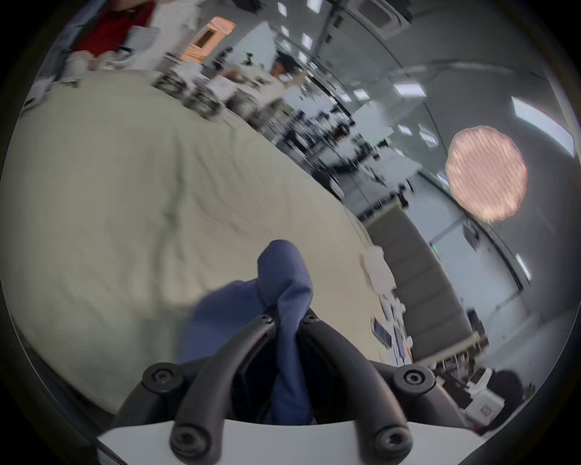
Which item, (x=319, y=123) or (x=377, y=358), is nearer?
(x=377, y=358)

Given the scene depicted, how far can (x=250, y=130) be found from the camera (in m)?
0.813

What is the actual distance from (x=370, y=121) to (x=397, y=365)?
6523 mm

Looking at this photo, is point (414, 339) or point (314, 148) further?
point (314, 148)

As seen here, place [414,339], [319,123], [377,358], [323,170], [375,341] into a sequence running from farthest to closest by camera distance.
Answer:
[319,123], [323,170], [414,339], [375,341], [377,358]

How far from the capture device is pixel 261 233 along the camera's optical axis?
0.370 meters

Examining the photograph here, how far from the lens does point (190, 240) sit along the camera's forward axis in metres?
0.232

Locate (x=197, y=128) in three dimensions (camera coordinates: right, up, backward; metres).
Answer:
(-0.302, 0.338, -0.436)

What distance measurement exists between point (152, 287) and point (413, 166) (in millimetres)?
3478

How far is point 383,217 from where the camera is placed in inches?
49.53

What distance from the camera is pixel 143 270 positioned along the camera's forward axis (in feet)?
0.507

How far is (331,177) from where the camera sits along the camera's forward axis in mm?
2784

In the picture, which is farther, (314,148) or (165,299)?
(314,148)

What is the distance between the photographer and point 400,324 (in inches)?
26.72

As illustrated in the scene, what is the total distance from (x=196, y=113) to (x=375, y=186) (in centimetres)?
322.0

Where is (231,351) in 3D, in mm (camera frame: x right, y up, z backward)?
(-25, -50, -59)

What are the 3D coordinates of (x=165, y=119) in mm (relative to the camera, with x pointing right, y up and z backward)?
(-364, 329, -337)

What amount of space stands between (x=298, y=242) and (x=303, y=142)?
3.892 m

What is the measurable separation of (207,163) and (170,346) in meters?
0.391

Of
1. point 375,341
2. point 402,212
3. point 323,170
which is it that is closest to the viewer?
point 375,341

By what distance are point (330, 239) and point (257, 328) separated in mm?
600

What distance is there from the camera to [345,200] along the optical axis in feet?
11.954

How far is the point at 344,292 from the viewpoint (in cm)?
47.9
